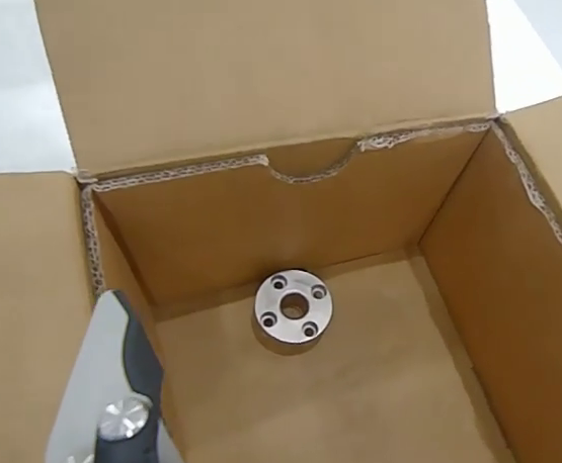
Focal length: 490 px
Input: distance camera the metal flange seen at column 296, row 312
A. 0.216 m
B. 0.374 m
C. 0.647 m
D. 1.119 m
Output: B
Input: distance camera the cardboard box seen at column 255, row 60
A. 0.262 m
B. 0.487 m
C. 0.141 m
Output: A
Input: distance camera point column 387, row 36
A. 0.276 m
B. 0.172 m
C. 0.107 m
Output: A
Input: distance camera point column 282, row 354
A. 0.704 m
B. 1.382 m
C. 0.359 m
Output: C
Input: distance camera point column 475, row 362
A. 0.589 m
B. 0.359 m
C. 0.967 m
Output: B
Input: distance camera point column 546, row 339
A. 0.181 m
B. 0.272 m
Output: B
